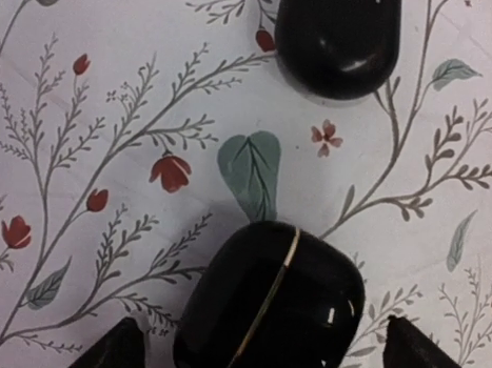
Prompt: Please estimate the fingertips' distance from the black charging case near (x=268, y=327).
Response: Something like 1.9 cm.

